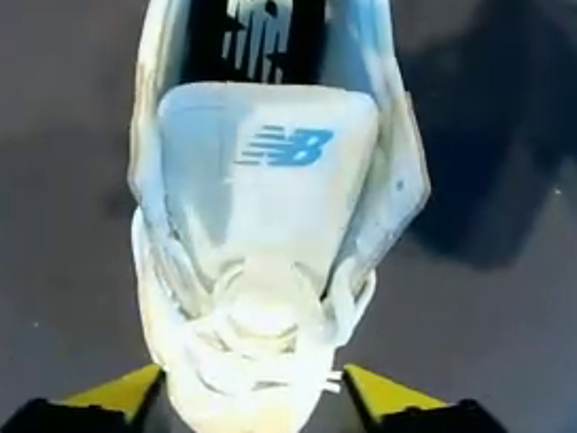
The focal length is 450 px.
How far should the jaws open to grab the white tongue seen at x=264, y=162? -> It's about 6.1cm across.
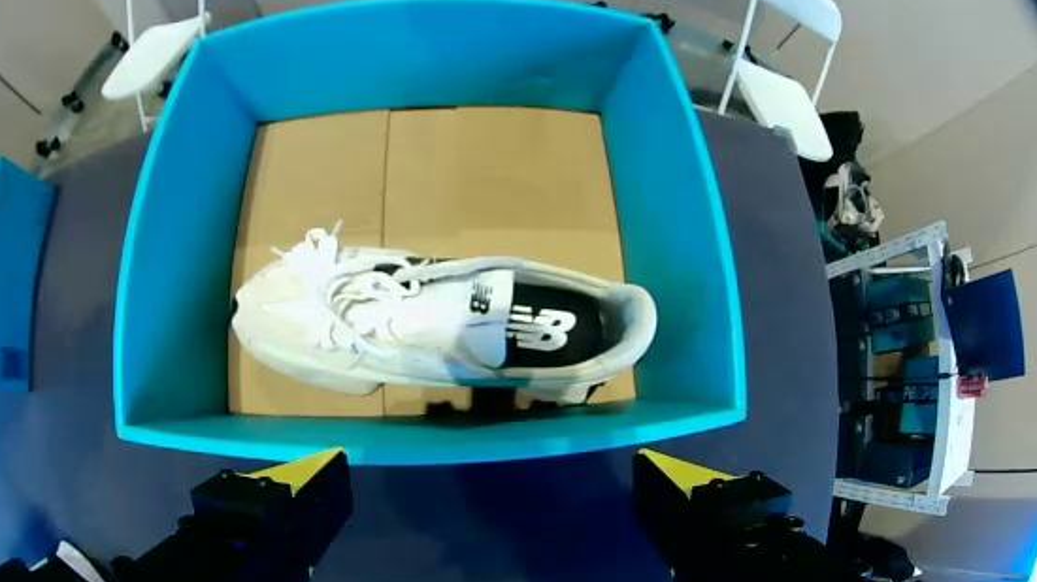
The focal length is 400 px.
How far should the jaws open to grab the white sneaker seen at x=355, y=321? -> It's about 7.1cm across.
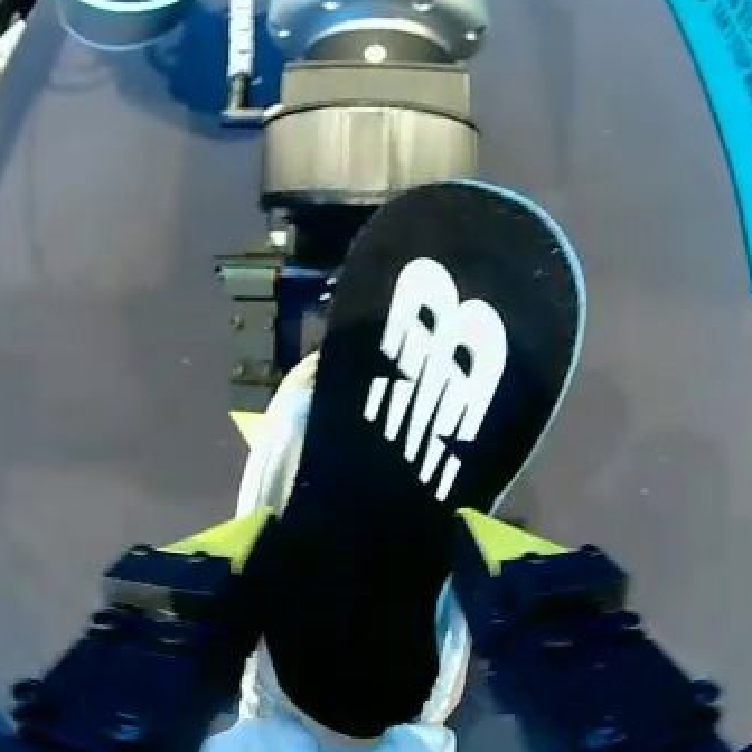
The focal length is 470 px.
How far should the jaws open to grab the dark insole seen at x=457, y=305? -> It's about 5.5cm across.
